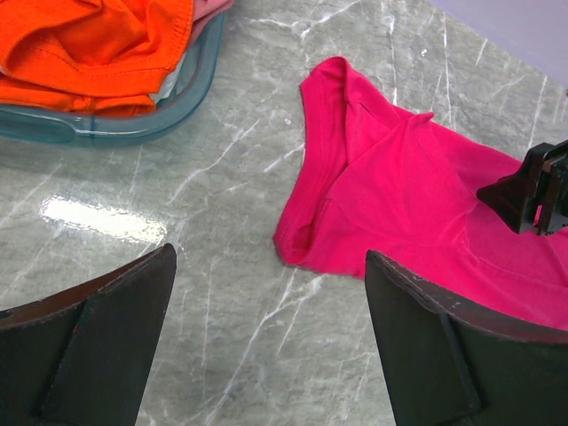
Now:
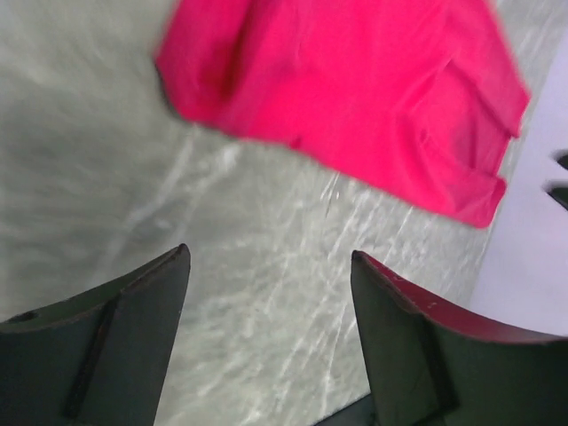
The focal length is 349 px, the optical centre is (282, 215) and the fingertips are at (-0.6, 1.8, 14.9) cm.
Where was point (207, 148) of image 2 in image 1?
[302, 279]
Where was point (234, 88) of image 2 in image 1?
[311, 246]
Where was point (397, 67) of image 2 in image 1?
[426, 217]
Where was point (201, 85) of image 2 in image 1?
[295, 248]
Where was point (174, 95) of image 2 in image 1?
[281, 253]
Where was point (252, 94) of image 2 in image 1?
[322, 248]
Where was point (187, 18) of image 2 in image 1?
[286, 217]
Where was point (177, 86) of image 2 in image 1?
[282, 249]
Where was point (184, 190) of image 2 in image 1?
[289, 302]
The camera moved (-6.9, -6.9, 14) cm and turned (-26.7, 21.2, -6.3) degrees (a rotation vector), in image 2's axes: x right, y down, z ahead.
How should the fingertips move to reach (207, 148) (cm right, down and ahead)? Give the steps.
In image 1: (302, 279)
Lens distortion: small
Corrected for the turn = (302, 279) rotated by (26.7, -21.2, 6.3) degrees = (167, 104)
Shift in y = 104 - 148 = -44 px
Pixels from centre = 104 - 215 = -111 px
Depth = (focal length × move down - pixels from centre × move ahead) / shift = (349 × (-6.9) - (-111) × 14) / (-44) = (-2408.1 - (-1554)) / (-44) = -854.1 / (-44) = 19.4 cm
Right of the camera = (x - centre x) × depth / focal length = (207 - 282) × 19.4 / 349 = -4.2 cm
Down from the camera = (y - centre y) × depth / focal length = (148 - 215) × 19.4 / 349 = -3.7 cm
From the fingertips = (right, down, depth) - fingertips = (-4.2, -3.7, 19.4) - (-0.6, 1.8, 14.9) = (-3.6, -5.5, 4.5) cm
Is that point where the fingertips would close? no
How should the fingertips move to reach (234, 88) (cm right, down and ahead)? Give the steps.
In image 1: (311, 246)
Lens distortion: small
Corrected for the turn = (311, 246) rotated by (26.7, -21.2, 6.3) degrees = (180, 68)
Shift in x = 180 - 234 = -54 px
Pixels from centre = 180 - 282 = -102 px
Depth = (focal length × move right - pixels from centre × move ahead) / shift = (349 × (-6.9) - (-102) × 14) / (-54) = (-2408.1 - (-1428)) / (-54) = -980.1 / (-54) = 18.2 cm
Right of the camera = (x - centre x) × depth / focal length = (234 - 282) × 18.2 / 349 = -2.5 cm
Down from the camera = (y - centre y) × depth / focal length = (88 - 215) × 18.2 / 349 = -6.6 cm
From the fingertips = (right, down, depth) - fingertips = (-2.5, -6.6, 18.2) - (-0.6, 1.8, 14.9) = (-1.9, -8.4, 3.3) cm
Is that point where the fingertips would close? no
